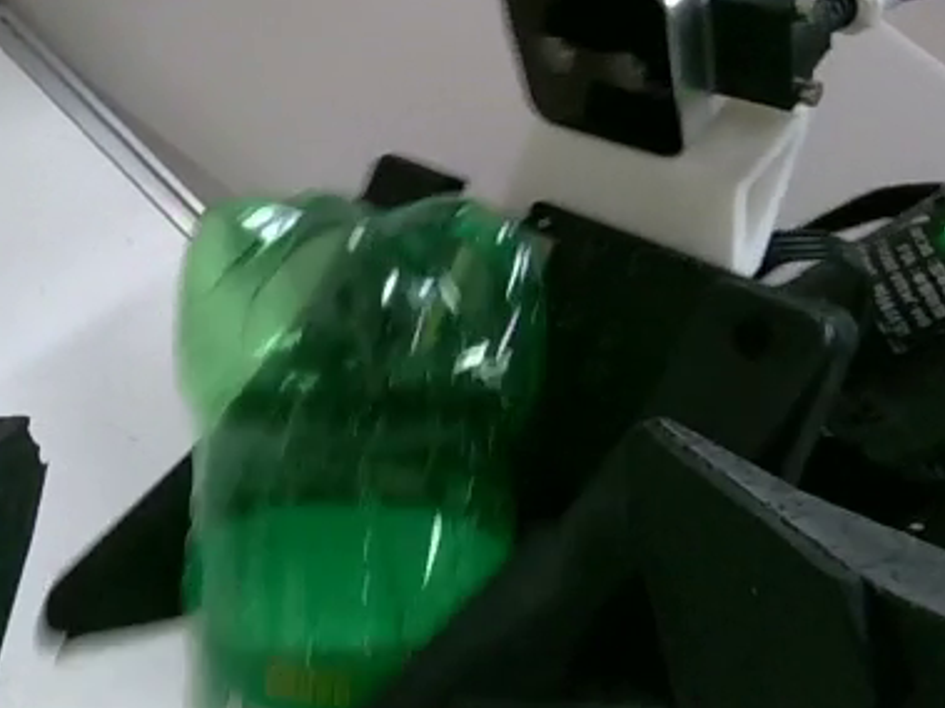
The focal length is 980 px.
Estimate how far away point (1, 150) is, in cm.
72.5
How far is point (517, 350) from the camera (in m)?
0.17
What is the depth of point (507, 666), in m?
0.16
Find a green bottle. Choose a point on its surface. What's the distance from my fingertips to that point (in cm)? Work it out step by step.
Where the fingertips would meet: pixel (330, 437), depth: about 14.9 cm
Green bottle: pixel (357, 342), depth: about 16.1 cm
Forward = object depth - fingertip depth = 16.1 - 14.9 = 1.2 cm
Right of the fingertips: about 0.4 cm
Down from the fingertips: about -1.4 cm
Total distance = sqrt(forward^2 + right^2 + down^2) = sqrt(1.2^2 + 0.4^2 + (-1.4)^2) = 1.9 cm
